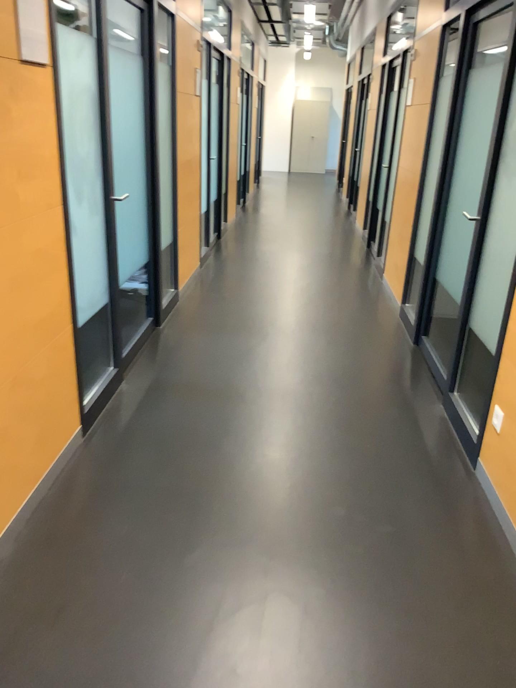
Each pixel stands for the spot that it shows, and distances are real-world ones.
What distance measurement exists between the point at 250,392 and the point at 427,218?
1753 mm

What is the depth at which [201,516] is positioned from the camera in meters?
2.21

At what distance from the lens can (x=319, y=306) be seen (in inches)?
186

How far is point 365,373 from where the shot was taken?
3.51 m

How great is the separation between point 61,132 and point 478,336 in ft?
6.76

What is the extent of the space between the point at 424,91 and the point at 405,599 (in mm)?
3664

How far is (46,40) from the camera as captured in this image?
200 centimetres

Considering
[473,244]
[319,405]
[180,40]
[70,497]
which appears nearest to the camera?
[70,497]

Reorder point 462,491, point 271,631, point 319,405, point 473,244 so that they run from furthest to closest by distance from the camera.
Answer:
point 319,405
point 473,244
point 462,491
point 271,631

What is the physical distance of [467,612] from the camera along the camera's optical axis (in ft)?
6.00

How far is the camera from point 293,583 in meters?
1.91

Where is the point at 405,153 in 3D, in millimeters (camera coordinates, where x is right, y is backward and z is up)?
(1221, -4770, 1572)

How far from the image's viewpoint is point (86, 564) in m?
1.95

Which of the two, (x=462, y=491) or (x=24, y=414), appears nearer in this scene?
(x=24, y=414)

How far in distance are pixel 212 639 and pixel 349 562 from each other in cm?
57

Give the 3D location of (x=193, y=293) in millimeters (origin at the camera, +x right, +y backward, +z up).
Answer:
(-567, -4949, 424)

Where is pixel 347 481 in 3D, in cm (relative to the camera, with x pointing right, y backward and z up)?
(38, -247, -60)

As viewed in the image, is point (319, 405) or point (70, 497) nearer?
point (70, 497)

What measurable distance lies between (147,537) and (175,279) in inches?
115

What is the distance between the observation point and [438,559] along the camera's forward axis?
2.05 metres

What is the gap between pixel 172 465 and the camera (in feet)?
8.28

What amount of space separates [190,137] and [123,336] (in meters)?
1.93

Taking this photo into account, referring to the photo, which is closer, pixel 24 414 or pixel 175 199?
pixel 24 414
